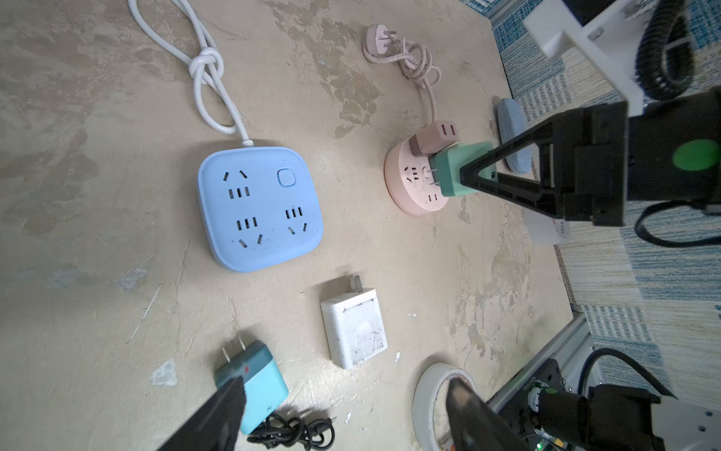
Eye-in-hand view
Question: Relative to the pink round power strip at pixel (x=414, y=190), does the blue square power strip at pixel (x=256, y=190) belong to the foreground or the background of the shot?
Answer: the foreground

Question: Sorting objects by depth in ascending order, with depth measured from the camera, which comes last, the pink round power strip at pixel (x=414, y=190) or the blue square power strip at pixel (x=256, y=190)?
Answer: the pink round power strip

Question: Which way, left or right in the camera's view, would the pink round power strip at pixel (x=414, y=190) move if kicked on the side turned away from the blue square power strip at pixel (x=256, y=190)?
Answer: left

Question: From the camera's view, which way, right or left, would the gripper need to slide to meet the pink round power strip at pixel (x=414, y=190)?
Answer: right

